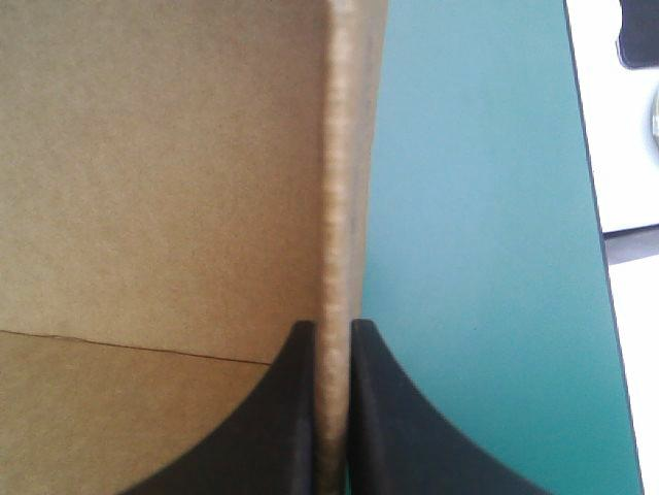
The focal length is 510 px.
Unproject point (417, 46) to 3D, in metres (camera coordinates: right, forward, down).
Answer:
(0.047, 0.270, -0.093)

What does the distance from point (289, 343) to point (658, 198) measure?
1.119ft

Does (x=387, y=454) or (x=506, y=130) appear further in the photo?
(x=506, y=130)

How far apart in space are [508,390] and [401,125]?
152 mm

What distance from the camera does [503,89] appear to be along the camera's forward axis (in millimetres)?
273

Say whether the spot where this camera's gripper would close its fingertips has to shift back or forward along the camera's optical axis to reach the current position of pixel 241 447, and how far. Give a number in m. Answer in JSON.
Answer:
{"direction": "back", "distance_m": 0.053}

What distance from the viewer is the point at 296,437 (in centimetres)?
7.3

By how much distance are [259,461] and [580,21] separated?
0.365m

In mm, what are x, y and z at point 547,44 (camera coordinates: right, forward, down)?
(117, 274, -95)

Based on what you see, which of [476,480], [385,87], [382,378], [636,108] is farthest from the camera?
[636,108]

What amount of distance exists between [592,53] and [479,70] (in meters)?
0.125

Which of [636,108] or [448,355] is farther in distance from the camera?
[636,108]

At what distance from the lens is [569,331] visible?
0.899ft

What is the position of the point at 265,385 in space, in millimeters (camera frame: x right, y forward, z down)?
(-11, 89, 28)

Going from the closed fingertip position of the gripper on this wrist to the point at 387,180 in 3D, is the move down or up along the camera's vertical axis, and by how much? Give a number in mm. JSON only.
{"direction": "up", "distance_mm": 55}

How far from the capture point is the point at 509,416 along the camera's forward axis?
0.273 metres

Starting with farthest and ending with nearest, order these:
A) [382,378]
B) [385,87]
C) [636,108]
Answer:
[636,108] > [385,87] > [382,378]

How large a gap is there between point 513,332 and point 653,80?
211mm

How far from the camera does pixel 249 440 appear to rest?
0.235ft

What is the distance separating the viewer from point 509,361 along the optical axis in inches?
10.73

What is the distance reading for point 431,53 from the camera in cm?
27.1

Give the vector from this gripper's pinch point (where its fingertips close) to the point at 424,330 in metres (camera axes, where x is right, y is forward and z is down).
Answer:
(0.050, 0.148, 0.025)

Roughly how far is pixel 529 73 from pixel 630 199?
0.454 ft

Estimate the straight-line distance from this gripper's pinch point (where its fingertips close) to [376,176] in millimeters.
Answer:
158

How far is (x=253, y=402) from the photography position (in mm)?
83

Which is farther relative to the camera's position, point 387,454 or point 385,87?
point 385,87

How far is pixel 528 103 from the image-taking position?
27.4 cm
